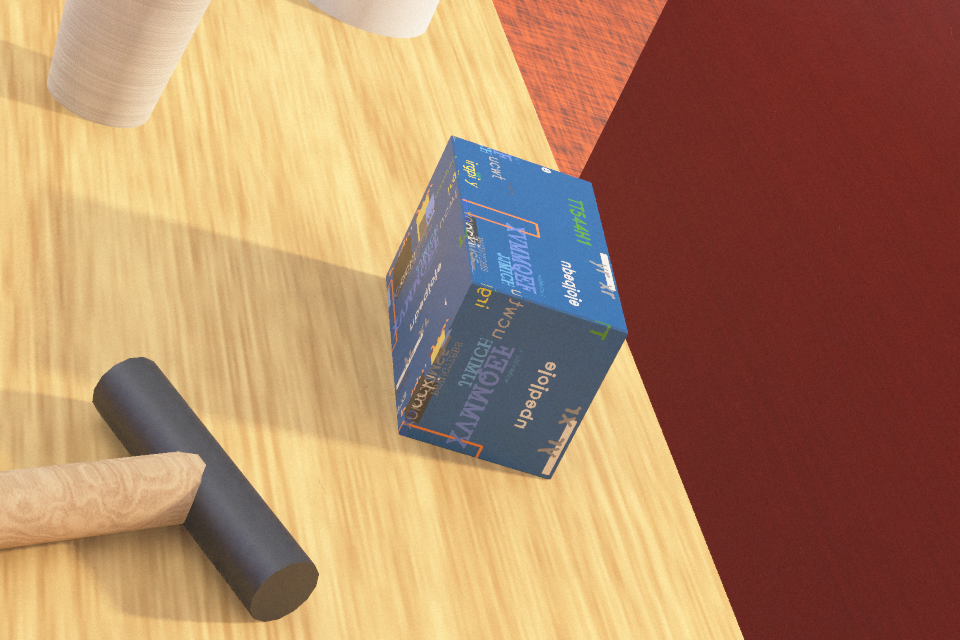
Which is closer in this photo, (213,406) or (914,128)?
(213,406)

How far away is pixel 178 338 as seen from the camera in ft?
2.894

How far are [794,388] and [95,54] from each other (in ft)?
2.480

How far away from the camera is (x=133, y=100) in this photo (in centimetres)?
99.5

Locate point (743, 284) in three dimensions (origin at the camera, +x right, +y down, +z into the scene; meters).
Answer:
(0.199, -0.027, 1.715)

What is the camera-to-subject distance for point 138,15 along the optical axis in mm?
965

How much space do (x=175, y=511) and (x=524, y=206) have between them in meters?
0.228

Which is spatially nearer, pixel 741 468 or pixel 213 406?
pixel 213 406

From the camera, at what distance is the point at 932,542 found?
1403mm

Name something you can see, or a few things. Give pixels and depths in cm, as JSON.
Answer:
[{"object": "box", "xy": [501, 310], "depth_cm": 86.1}]

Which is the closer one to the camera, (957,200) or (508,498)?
(508,498)

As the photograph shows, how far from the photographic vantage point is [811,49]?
1704mm

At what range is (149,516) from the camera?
0.759 meters

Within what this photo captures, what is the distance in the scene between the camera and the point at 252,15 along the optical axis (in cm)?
115.8

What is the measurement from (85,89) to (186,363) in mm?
177

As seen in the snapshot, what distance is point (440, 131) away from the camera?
1.135 m

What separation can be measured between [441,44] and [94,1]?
296 millimetres

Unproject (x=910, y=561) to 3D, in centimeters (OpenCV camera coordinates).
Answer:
(26.9, 15.1, 142.0)
